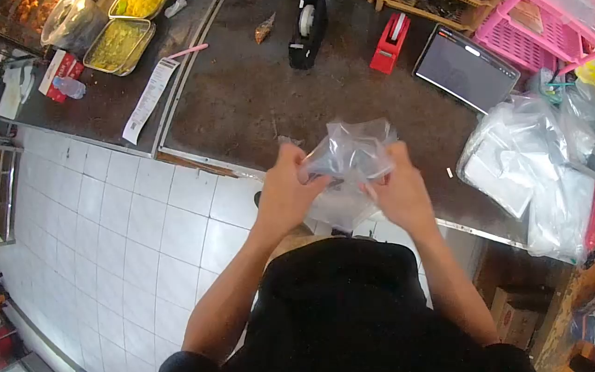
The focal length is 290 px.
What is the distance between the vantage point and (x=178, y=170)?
1648 mm

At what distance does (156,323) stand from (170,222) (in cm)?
69.4

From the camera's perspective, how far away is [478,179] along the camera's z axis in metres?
0.642

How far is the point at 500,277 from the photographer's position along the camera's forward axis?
2.734ft

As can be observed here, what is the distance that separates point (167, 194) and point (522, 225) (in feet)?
5.695

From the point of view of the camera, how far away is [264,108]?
732 mm

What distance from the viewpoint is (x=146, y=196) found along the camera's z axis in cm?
163.5

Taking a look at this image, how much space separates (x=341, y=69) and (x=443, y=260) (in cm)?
57.1

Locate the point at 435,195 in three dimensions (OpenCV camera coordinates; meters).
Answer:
(0.345, 0.021, 0.664)

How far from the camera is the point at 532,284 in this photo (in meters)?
0.657

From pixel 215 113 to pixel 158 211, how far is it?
1.145m

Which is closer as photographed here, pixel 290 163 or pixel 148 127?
pixel 290 163

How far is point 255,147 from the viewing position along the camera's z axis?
71.8cm

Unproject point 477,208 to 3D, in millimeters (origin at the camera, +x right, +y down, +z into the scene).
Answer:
(467, 53, 642)

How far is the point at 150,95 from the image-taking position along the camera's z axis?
2.510ft

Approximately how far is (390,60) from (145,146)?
0.728 metres

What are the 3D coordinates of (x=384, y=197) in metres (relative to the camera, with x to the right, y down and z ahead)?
(0.122, 0.015, 0.388)

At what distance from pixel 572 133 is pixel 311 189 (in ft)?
2.607

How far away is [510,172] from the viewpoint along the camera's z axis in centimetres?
60.9
